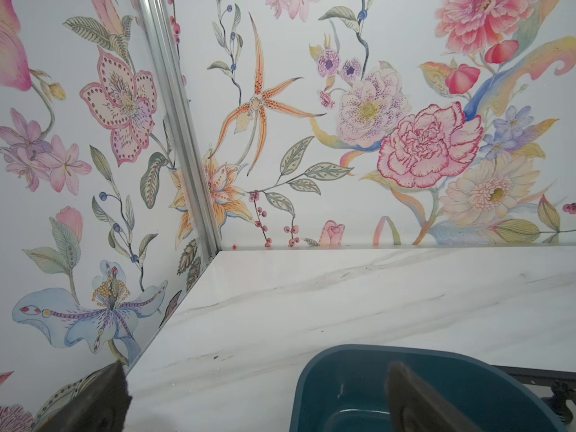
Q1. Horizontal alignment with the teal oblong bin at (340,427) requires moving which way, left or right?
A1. Looks like right.

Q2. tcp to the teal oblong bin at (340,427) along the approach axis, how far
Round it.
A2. 0.07 m more.

